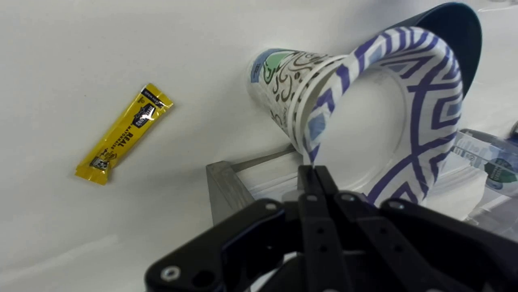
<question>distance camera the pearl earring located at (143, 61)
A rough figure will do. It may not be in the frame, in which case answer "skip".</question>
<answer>skip</answer>
<question>Give the pixel coordinates of the white paper bowl. It may not be in the frame, in which case answer "skip".</question>
<answer>(372, 118)</answer>
